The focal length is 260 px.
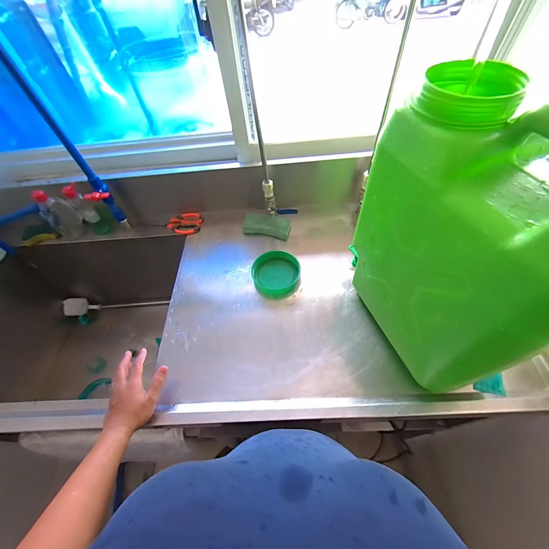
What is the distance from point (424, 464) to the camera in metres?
0.984

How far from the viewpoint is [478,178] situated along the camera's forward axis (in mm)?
285

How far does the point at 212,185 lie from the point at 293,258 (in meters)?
0.382

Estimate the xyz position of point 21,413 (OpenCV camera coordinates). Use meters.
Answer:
(-0.496, 0.272, 0.513)

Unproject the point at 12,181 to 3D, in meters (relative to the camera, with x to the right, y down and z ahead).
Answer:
(-0.769, -0.273, 0.768)

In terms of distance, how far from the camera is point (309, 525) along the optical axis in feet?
0.612

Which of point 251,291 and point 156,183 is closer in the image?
point 251,291

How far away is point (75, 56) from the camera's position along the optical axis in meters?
1.710

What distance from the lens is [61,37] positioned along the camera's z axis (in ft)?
5.518

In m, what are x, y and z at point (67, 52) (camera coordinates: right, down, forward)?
(-1.374, -1.473, 1.741)

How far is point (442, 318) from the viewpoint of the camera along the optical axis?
0.358m

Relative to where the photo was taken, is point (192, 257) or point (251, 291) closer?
point (251, 291)

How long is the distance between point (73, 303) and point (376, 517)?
3.902ft

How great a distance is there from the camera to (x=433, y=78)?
13.72 inches

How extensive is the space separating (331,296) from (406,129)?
1.271 feet

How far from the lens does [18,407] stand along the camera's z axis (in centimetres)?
51.7

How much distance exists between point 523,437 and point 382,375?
0.333 meters

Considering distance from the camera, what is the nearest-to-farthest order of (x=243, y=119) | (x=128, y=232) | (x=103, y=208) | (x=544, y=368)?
(x=544, y=368) → (x=243, y=119) → (x=103, y=208) → (x=128, y=232)

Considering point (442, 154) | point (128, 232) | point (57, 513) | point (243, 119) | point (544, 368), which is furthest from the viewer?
point (128, 232)

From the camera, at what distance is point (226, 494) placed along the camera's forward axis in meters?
0.213

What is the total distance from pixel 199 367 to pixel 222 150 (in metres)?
0.622

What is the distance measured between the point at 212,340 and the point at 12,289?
2.179ft

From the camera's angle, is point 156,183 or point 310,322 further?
point 156,183
